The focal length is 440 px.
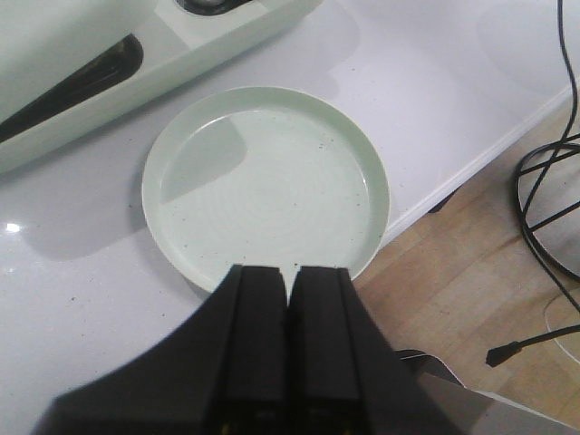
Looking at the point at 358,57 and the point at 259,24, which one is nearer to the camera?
the point at 259,24

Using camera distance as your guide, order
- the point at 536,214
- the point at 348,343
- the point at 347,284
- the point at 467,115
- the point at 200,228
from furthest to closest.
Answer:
the point at 536,214 > the point at 467,115 > the point at 200,228 > the point at 347,284 > the point at 348,343

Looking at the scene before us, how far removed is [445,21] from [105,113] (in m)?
0.35

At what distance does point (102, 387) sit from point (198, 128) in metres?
0.31

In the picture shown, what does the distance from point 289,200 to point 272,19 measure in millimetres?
153

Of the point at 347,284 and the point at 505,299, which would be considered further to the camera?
the point at 505,299

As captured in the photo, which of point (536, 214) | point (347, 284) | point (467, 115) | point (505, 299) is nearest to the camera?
point (347, 284)

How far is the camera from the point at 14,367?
27.6 cm

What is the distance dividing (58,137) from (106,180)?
0.05 metres

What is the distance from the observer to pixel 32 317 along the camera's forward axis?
0.29 meters

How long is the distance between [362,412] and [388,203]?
0.29 metres

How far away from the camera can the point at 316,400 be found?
6.7cm

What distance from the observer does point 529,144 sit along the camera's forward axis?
4.711 feet

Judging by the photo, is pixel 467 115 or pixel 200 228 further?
pixel 467 115

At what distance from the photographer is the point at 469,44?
46.1 cm

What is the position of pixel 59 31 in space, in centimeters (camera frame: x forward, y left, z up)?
(25.2, 13.0, 9.4)

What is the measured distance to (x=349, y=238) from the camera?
33.8 cm

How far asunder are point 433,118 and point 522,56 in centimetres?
14.0

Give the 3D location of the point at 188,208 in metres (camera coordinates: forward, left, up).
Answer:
(0.331, 0.076, -0.009)

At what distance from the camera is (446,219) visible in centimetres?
126.7

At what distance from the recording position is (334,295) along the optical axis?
0.318ft

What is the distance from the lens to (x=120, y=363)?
28.4 cm

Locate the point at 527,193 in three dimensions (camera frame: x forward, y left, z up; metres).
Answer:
(1.324, -0.701, 0.012)
